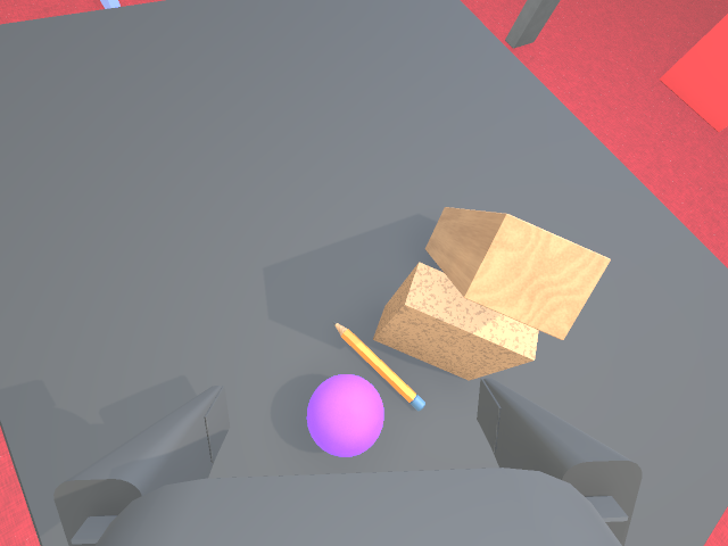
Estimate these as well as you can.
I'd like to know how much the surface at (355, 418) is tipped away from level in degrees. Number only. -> 9
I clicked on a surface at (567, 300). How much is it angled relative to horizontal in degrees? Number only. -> 39
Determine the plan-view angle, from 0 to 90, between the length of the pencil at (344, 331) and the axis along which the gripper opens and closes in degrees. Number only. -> 44
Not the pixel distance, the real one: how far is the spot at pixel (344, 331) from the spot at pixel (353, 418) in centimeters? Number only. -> 9
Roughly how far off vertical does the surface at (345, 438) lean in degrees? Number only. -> 53
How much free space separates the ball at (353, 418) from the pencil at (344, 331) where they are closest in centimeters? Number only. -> 2
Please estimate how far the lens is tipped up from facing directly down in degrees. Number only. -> 27
